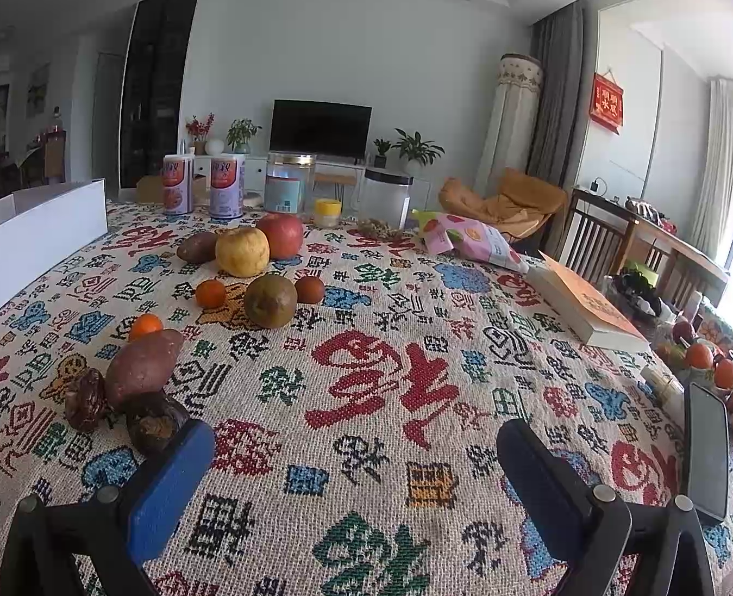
Prompt: How far is the book at pixel <588, 304> located from the sweet potato at pixel <145, 366>, in metres?
Response: 0.490

Prompt: Taking depth into account, what's the distance between the dark fruit at pixel <155, 422> and the snack bag at pixel <473, 238>, in metres?
Response: 0.508

Prompt: The book at pixel <588, 304> — depth, in metres?
Response: 0.385

Prompt: How far do you reckon the point at <427, 447> is from the point at <527, 559>, in metres?
Response: 0.100

Prompt: I want to know how far the snack bag at pixel <473, 238> is from the camera. (in metres)
Response: 0.530

Prompt: Of the sweet potato at pixel <145, 366> and the point at <377, 92>, which has the smaller depth?
Response: sweet potato at pixel <145, 366>

Prompt: What's the range from the camera to the point at <608, 256>, in metres?
Response: 1.611

